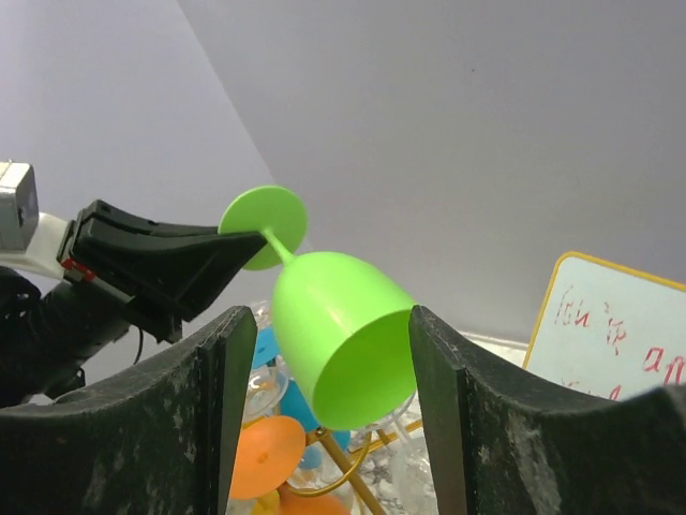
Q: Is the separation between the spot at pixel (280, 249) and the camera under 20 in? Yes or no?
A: Yes.
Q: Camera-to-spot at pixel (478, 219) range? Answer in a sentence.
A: The distance from the camera to the spot at pixel (478, 219) comes out to 26.6 in.
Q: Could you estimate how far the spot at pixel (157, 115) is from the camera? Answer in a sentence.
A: The distance from the camera to the spot at pixel (157, 115) is 32.1 in.
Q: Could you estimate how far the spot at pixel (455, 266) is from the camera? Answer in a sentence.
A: The distance between the lens and the spot at pixel (455, 266) is 30.7 in.
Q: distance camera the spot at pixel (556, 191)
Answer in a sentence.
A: In camera coordinates, the spot at pixel (556, 191) has a depth of 22.0 in.
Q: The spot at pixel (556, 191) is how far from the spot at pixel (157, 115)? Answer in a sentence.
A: Going straight from the spot at pixel (157, 115) to the spot at pixel (556, 191) covers 28.6 in.
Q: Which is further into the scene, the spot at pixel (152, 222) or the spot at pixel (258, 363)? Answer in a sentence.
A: Between the spot at pixel (152, 222) and the spot at pixel (258, 363), the one lying at greater depth is the spot at pixel (258, 363).
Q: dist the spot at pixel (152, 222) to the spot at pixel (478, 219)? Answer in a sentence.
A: In the real scene, the spot at pixel (152, 222) and the spot at pixel (478, 219) are separated by 20.2 in, point to point.
